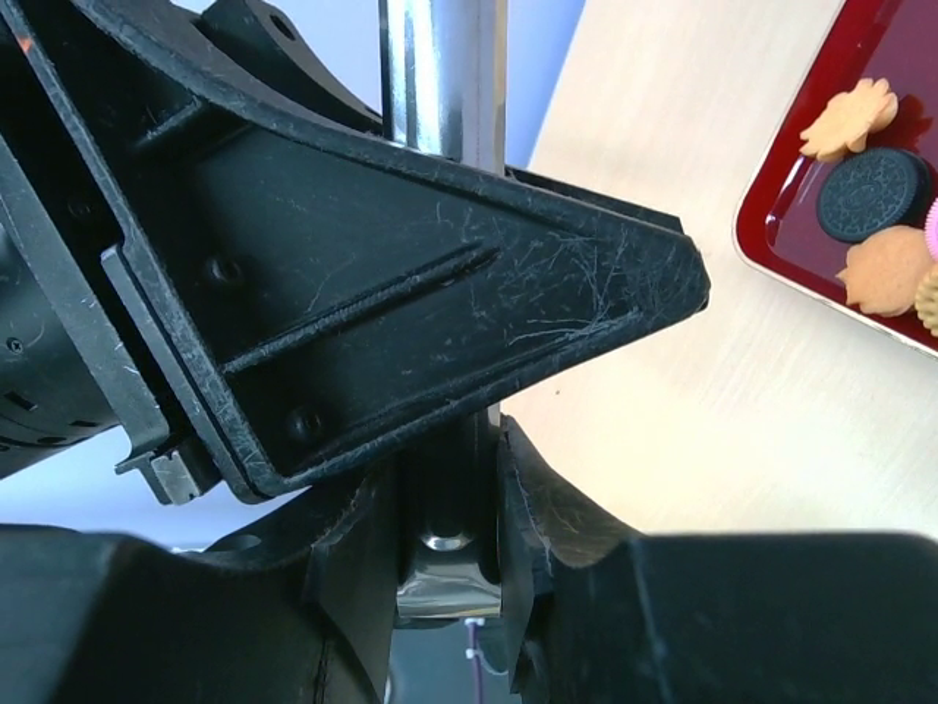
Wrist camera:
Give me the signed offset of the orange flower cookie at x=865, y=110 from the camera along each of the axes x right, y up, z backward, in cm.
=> (18.6, 11.6, -27.0)
